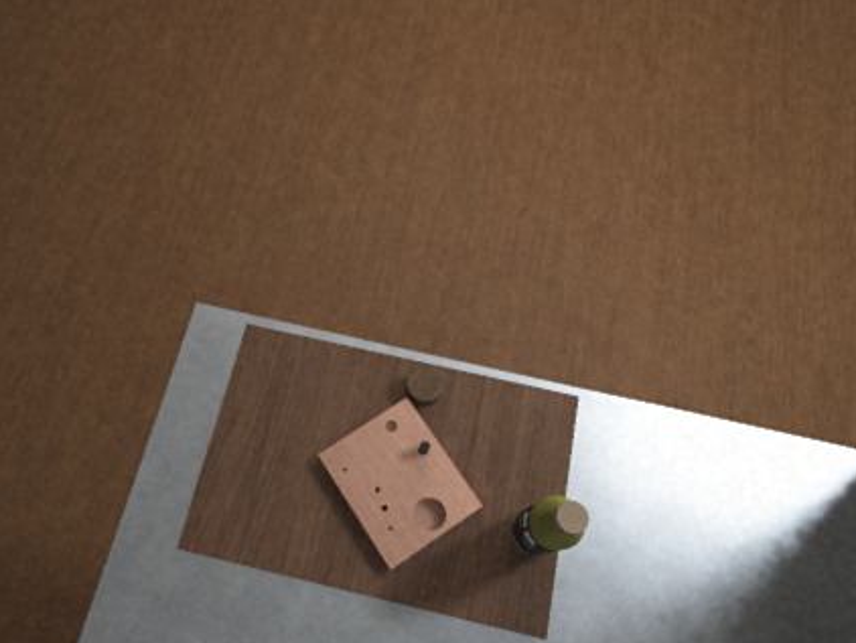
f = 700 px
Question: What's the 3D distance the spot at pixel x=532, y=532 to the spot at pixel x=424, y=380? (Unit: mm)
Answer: 224

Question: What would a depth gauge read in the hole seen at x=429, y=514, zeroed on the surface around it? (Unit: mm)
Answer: 15

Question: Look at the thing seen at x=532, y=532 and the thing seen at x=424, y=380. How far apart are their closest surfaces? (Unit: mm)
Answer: 162

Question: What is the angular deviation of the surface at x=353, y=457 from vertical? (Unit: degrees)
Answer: 89

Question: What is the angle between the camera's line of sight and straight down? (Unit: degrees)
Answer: 22

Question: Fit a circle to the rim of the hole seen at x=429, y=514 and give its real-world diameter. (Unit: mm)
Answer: 38

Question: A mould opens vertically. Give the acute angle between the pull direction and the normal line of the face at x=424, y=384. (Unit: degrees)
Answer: 0

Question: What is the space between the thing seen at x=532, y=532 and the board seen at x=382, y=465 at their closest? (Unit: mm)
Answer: 39

